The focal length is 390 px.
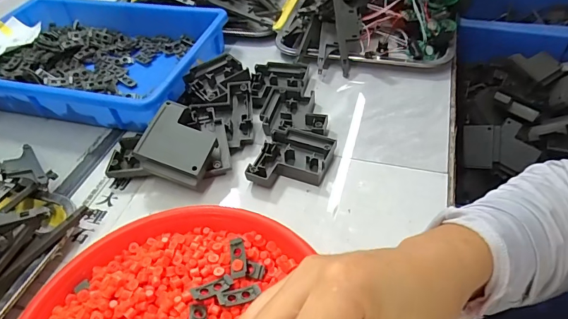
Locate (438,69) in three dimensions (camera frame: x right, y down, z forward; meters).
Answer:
(0.216, -0.126, 0.543)

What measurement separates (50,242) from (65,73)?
31.2cm

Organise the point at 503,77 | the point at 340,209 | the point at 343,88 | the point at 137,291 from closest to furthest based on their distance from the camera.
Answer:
the point at 137,291
the point at 340,209
the point at 343,88
the point at 503,77

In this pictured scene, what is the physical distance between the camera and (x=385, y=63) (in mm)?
553

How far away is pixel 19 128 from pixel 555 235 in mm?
615

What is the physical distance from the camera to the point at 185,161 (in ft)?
1.33

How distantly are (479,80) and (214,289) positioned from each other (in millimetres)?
708

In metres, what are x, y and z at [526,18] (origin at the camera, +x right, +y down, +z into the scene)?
(0.742, -0.432, 1.187)

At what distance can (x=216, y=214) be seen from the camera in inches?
14.49

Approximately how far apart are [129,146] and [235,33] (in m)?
0.27

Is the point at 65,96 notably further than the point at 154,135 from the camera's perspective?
Yes

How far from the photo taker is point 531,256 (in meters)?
0.25

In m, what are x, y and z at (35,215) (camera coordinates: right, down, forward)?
(-0.226, 0.051, 0.359)

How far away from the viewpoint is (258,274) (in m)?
0.34

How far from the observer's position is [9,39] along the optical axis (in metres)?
0.63

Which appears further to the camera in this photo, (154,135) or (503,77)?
(503,77)

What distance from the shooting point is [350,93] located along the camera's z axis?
536 millimetres

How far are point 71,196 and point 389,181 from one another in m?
0.35

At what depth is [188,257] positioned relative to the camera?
34.2 centimetres

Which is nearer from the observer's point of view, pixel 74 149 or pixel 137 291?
pixel 137 291

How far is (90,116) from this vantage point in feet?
1.66

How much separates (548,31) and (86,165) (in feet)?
2.76

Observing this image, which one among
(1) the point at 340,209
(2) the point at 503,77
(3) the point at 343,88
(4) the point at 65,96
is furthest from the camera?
(2) the point at 503,77
